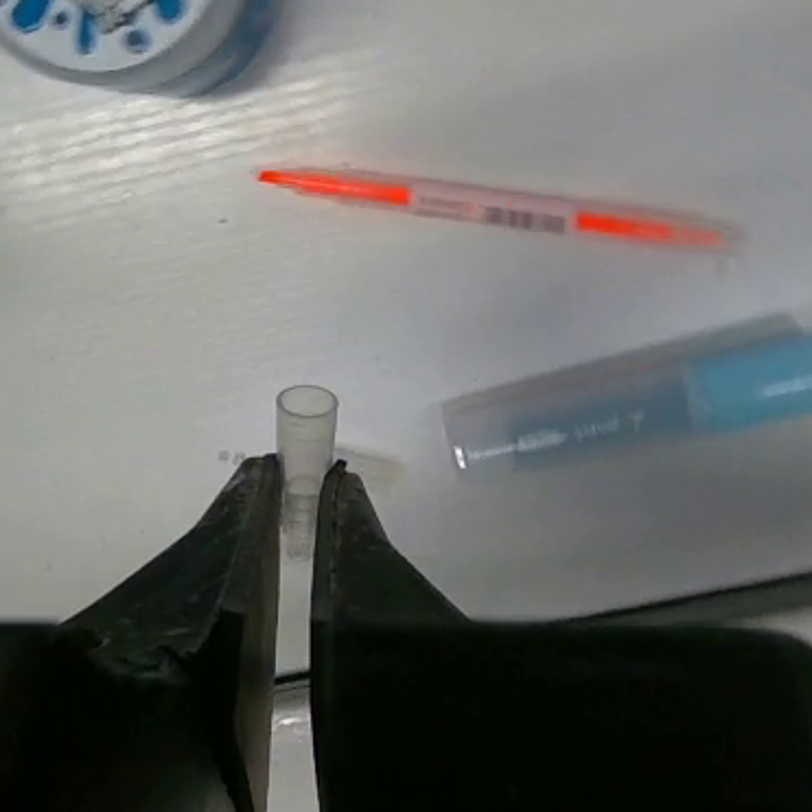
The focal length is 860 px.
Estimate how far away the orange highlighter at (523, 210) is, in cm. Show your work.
Physical size ≈ 14.5 cm
Edge pixels: (260, 181), (739, 235)
Size in pixels = √((739 − 260)² + (235 − 181)²) = 482 px
Depth = focal length × physical size / size in pixels = 860 × 14.5 / 482 = 25.9 cm
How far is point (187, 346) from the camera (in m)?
0.275
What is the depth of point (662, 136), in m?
0.250
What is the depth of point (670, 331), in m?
0.266
